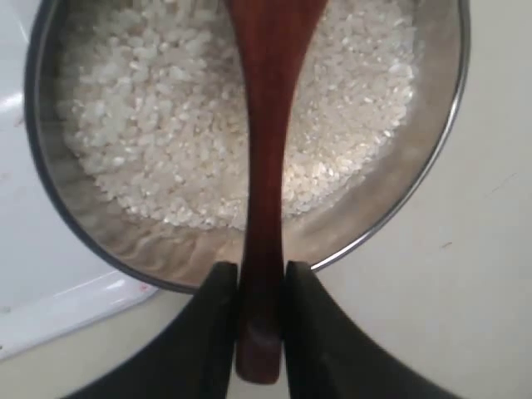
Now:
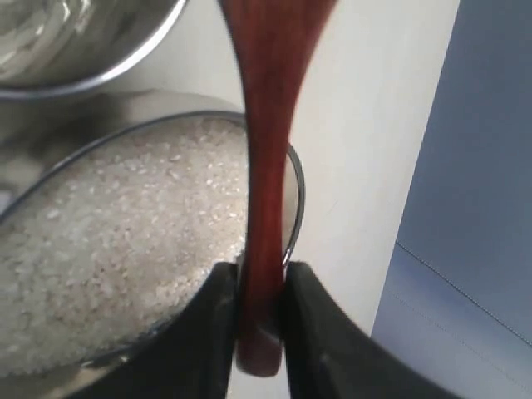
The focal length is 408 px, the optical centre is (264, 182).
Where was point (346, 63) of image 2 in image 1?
out of view
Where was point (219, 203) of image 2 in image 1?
[354, 78]
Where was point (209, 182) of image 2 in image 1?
[345, 42]
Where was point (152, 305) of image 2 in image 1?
hidden
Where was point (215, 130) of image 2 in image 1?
out of view
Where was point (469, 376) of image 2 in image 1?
out of view
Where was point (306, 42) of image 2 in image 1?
moved
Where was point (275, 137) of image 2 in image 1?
moved
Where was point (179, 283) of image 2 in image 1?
[296, 174]
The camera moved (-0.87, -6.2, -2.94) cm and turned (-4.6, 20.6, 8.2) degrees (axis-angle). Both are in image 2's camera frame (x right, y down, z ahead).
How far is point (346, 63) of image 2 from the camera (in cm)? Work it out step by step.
Same point in image 1: out of view, so can't triangulate
Depth by eye ≈ 26.4 cm
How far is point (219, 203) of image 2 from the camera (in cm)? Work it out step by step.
Same point in image 1: (354, 78)
Lens distortion: small
With the camera's turn undone = (354, 78) rotated by (4.6, -20.6, -8.2) degrees = (188, 42)
Shift in y = 42 - 203 = -161 px
Pixels from centre = 42 - 182 = -140 px
Depth = (focal length × move down - pixels from centre × move ahead) / shift = (408 × (-6.2) - (-140) × (-2.94)) / (-161) = (-2529.6 - 411.6) / (-161) = -2941.2 / (-161) = 18.3 cm
